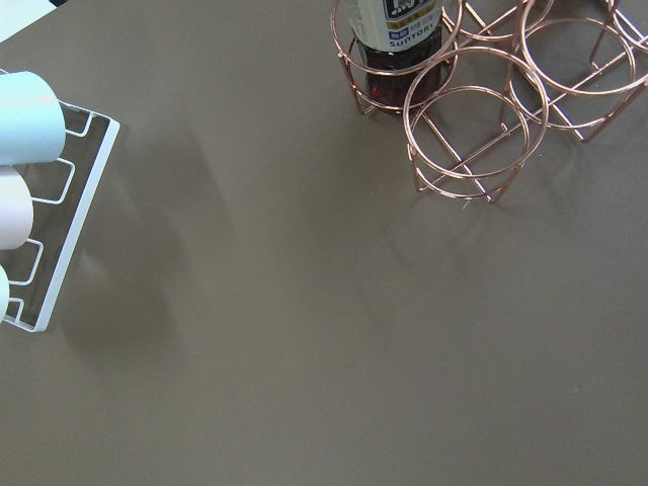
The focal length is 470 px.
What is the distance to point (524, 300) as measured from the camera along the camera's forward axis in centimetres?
38.7

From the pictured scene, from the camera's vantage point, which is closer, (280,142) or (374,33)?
(374,33)

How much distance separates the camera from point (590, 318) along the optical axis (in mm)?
375

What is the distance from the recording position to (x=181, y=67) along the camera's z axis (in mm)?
478

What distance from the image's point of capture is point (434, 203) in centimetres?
41.1

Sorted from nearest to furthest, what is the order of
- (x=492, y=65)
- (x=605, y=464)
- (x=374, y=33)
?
1. (x=374, y=33)
2. (x=605, y=464)
3. (x=492, y=65)

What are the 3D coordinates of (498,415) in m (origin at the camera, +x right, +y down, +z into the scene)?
(0.141, 0.138, 0.381)

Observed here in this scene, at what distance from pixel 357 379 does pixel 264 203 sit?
181 millimetres

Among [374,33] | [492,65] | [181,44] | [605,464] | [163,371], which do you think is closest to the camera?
[374,33]

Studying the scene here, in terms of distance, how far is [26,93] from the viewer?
0.380m

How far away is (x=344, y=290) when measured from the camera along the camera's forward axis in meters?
0.418

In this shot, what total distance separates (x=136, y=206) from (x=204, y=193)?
74 mm

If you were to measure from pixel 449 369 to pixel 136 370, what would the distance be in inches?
11.44

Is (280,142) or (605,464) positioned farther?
(280,142)

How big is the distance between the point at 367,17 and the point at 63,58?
376 millimetres

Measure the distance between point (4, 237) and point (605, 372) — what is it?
19.54 inches

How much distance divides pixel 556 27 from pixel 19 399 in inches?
24.32

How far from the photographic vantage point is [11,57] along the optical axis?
52.6 centimetres

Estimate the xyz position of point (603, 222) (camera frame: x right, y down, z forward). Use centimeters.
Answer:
(22.6, -1.9, 38.1)

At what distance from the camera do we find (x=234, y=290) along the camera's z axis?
440 mm

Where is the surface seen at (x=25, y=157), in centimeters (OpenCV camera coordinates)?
(-25.0, -7.4, 39.3)

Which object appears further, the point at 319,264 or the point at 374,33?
the point at 319,264

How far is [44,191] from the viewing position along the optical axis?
0.493 meters
